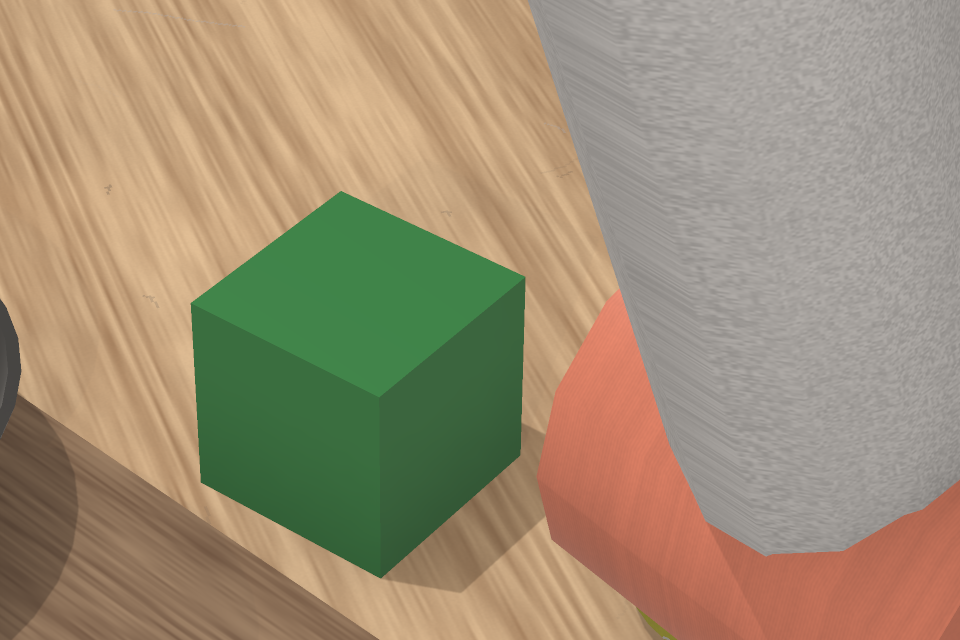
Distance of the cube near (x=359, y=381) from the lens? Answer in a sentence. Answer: It's 68.8 cm away.
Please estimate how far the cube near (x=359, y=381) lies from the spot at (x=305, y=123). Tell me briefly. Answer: approx 18.5 cm
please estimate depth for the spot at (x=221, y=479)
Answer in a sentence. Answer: It's about 73.7 cm away.
